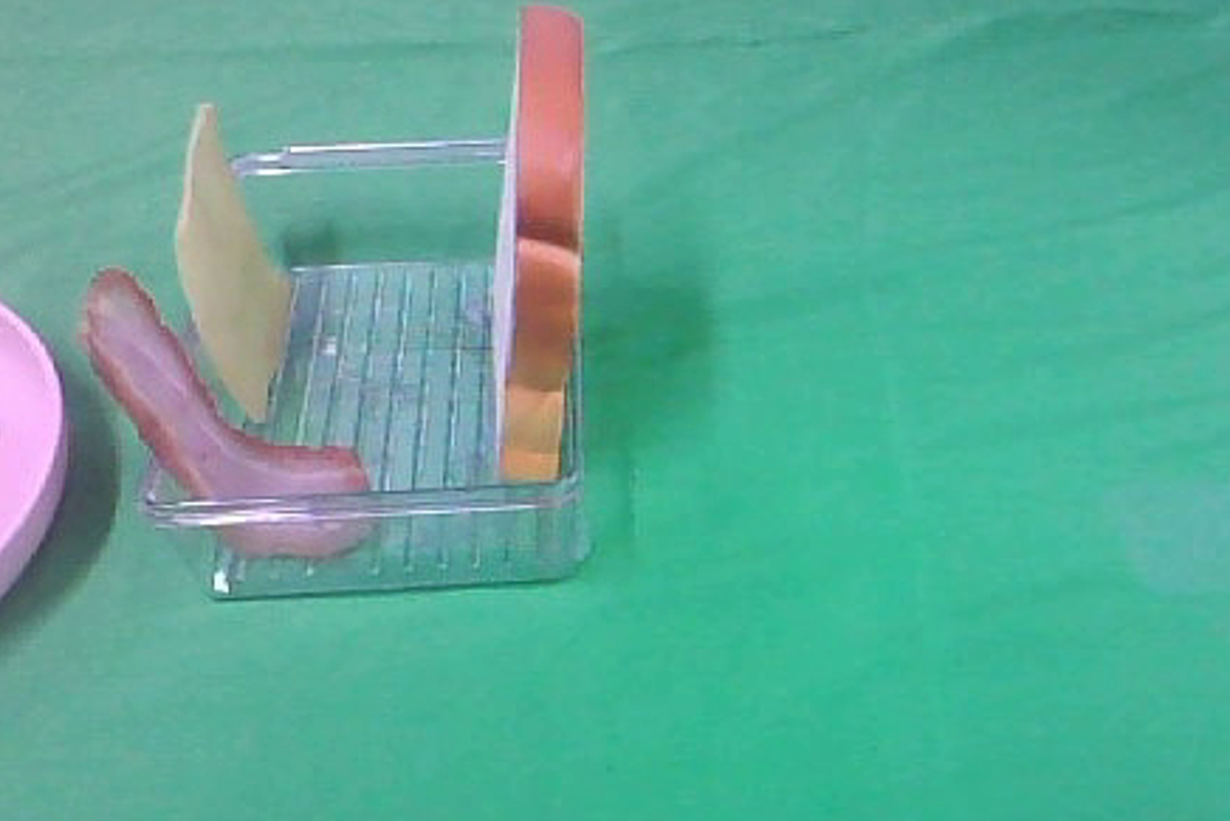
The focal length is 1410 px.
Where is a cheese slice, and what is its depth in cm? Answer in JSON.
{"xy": [235, 294], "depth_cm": 50.5}
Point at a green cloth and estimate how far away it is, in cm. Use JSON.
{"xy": [1070, 509], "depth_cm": 48.5}
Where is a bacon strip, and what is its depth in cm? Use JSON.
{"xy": [142, 359], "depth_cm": 43.5}
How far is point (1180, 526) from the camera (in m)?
0.480
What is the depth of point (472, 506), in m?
0.439
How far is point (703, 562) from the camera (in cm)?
47.0
